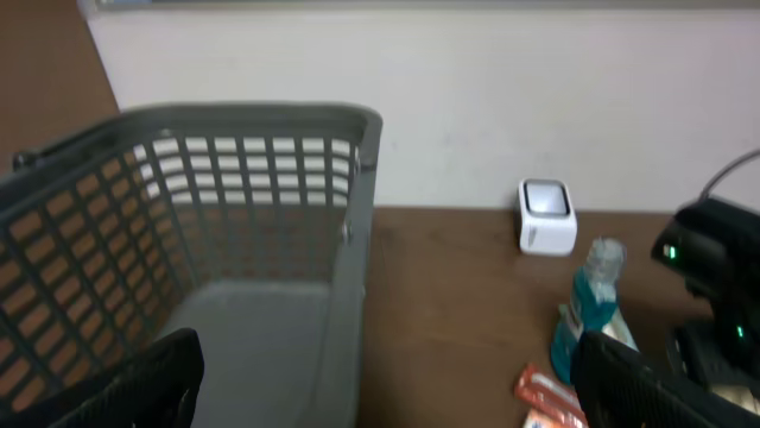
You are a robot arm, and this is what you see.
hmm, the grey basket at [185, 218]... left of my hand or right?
left
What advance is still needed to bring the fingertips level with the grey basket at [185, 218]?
345 mm
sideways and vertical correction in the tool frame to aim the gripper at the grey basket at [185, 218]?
left 239 mm; down 137 mm
